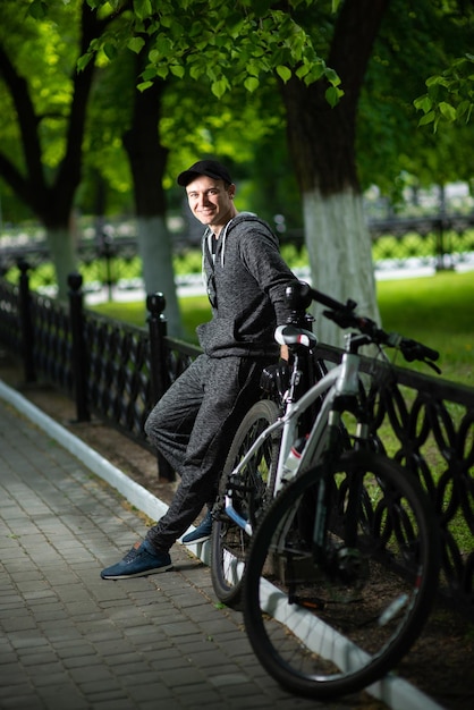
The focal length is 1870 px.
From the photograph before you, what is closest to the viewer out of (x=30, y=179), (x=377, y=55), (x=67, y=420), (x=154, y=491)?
(x=154, y=491)

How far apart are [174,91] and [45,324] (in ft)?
24.9

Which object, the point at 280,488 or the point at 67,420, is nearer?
the point at 280,488

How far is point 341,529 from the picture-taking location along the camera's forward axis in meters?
9.15

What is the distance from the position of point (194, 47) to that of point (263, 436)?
13.9 ft

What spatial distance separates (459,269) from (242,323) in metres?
34.9

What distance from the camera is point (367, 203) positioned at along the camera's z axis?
193 feet

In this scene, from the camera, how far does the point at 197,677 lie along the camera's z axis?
7556 millimetres

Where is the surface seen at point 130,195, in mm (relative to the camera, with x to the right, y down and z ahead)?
(-4347, -6533, 76763)

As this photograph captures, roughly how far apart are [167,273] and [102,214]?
40.6 metres

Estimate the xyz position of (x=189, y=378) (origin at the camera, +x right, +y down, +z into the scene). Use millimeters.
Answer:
(-241, 119, 9584)

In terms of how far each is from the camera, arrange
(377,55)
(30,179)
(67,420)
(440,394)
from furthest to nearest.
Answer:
(30,179), (377,55), (67,420), (440,394)

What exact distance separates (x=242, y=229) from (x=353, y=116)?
9.06 m

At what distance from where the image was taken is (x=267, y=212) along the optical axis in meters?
66.6

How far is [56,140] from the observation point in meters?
40.7

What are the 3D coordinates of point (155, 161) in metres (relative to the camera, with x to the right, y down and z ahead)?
(-1.08, -2.58, 25.02)

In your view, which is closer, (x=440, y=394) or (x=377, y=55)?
(x=440, y=394)

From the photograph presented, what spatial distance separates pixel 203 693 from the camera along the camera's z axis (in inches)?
287

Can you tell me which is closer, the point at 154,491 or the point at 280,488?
the point at 280,488

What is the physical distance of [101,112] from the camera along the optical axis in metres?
30.0

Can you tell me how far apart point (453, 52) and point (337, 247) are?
4.13m

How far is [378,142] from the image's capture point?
23.7 m

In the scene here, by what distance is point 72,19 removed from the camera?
2959 cm
